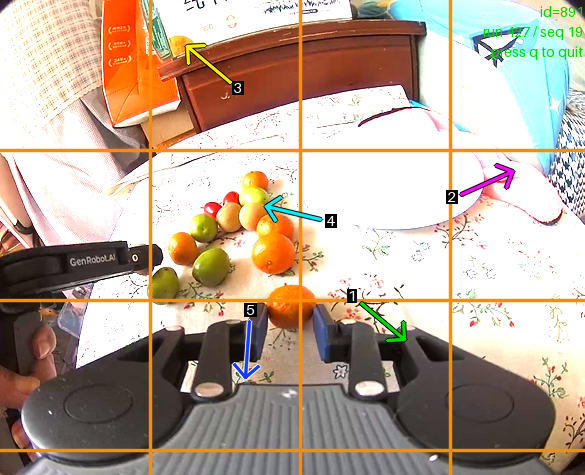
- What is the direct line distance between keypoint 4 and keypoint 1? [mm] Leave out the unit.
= 196
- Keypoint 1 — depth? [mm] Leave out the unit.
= 80
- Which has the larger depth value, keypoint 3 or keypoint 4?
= keypoint 3
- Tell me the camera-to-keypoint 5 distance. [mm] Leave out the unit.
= 167
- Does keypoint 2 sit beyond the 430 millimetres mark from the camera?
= No
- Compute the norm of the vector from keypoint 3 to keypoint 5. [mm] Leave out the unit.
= 520
